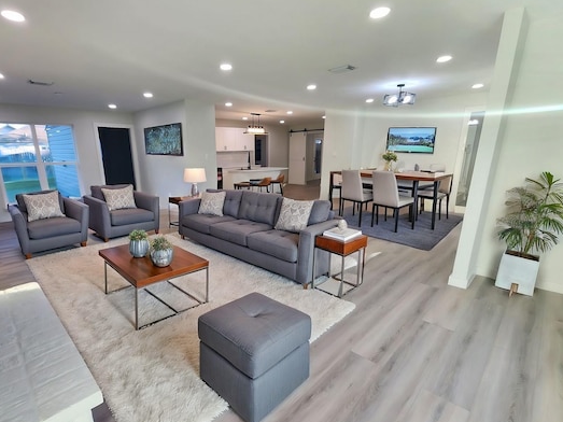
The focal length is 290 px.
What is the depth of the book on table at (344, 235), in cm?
281.2
